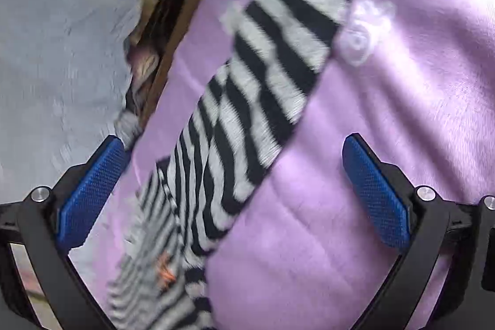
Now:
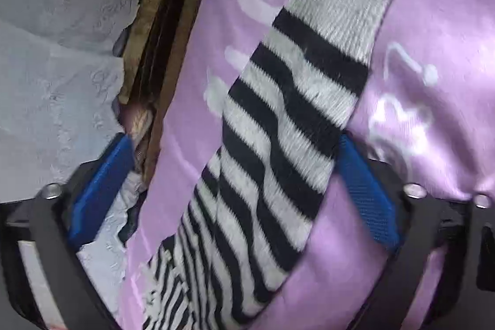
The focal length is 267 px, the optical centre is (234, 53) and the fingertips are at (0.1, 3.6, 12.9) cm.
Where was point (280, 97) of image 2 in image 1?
[286, 8]
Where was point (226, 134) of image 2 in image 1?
[237, 44]
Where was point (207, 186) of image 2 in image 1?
[212, 94]
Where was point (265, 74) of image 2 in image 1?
out of view
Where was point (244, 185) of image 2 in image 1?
[247, 83]
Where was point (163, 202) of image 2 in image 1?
[163, 126]
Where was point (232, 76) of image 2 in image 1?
out of view
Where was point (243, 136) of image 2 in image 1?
[251, 42]
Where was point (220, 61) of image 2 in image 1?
out of view
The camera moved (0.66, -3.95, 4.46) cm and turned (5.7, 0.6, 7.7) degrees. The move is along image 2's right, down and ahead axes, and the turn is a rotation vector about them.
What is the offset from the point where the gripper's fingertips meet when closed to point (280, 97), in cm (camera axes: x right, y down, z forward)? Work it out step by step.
Same point in image 1: (286, 8)
Lens distortion: small
Without the rotation = (286, 8) rotated by (-5.7, -0.6, -7.7) degrees = (278, 29)
Parallax in y = 29 - 97 = -68 px
Pixels from centre = 29 - 53 = -24 px
Depth = (focal length × move down - pixels from centre × move ahead) / parallax = (267 × (-3.95) - (-24) × 4.46) / (-68) = (-1054.65 - (-107.04)) / (-68) = -947.61 / (-68) = 13.9 cm
Right of the camera ≈ 2.5 cm
Down from the camera ≈ 2.4 cm
Offset = (right, down, depth) - fingertips = (2.5, 2.4, 13.9) - (0.1, 3.6, 12.9) = (2.4, -1.2, 1.0) cm
Between the fingers? maybe
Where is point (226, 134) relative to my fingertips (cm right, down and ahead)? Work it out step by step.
Same point in image 1: (237, 44)
Lens distortion: small
Without the rotation = (237, 44) rotated by (-5.7, -0.6, -7.7) degrees = (235, 70)
Parallax in y = 70 - 134 = -64 px
Pixels from centre = 70 - 53 = 17 px
Depth = (focal length × move down - pixels from centre × move ahead) / parallax = (267 × (-3.95) - 17 × 4.46) / (-64) = (-1054.65 - 75.82) / (-64) = -1130.47 / (-64) = 17.7 cm
Right of the camera ≈ -0.5 cm
Down from the camera ≈ 5.6 cm
Offset = (right, down, depth) - fingertips = (-0.5, 5.6, 17.7) - (0.1, 3.6, 12.9) = (-0.6, 2.0, 4.8) cm
Between the fingers? no
